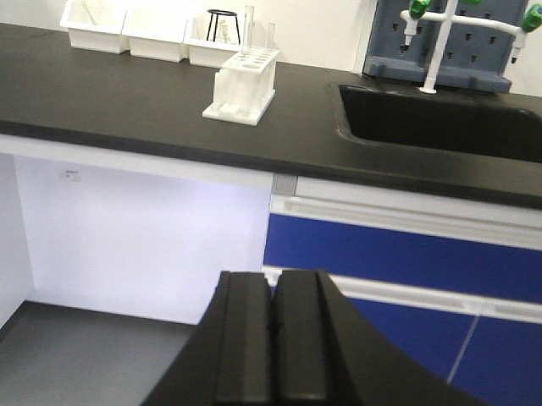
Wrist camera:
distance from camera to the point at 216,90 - 29.8 inches
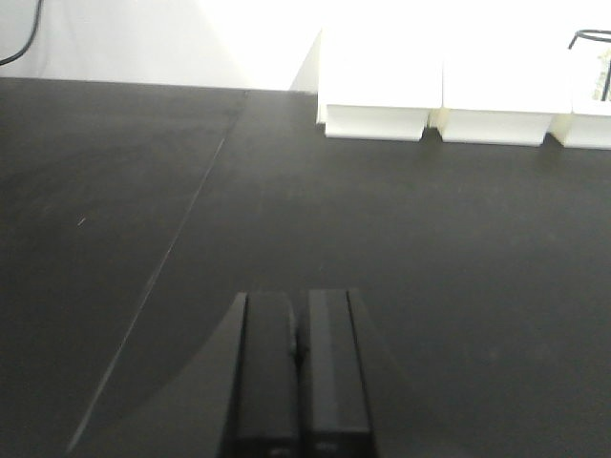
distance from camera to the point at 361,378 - 3.2 inches
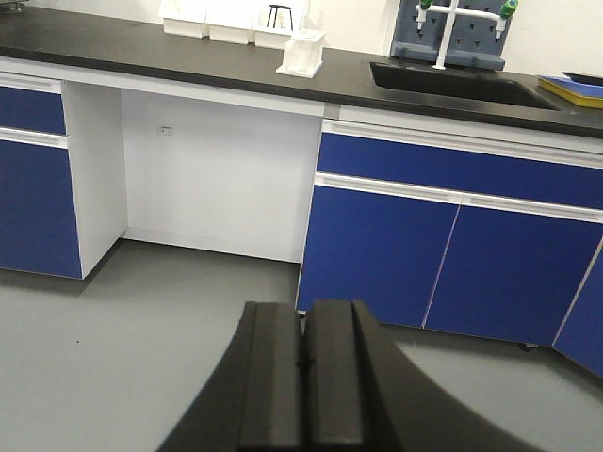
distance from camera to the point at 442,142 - 45.9 inches
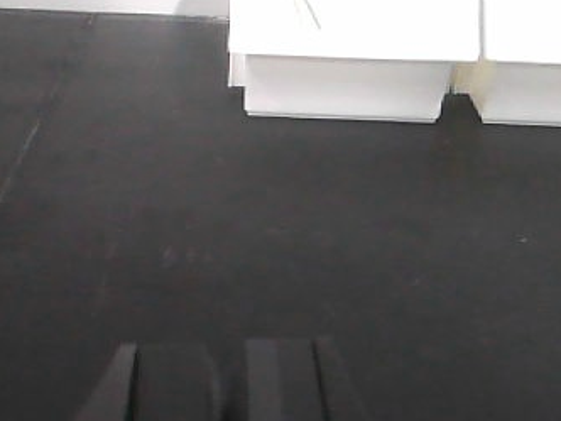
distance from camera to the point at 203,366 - 4.1 inches
